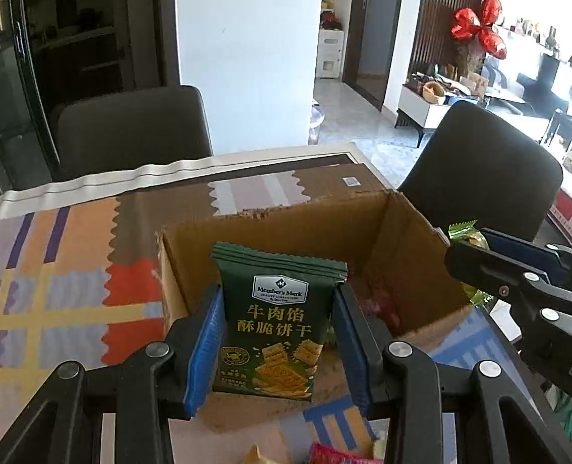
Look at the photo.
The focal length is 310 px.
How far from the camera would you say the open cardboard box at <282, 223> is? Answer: 0.28 m
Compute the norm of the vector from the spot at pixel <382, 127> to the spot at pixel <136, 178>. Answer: 2.38 m
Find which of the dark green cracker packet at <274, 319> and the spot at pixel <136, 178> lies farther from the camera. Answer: the spot at pixel <136, 178>
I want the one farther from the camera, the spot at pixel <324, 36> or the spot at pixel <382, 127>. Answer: the spot at pixel <324, 36>
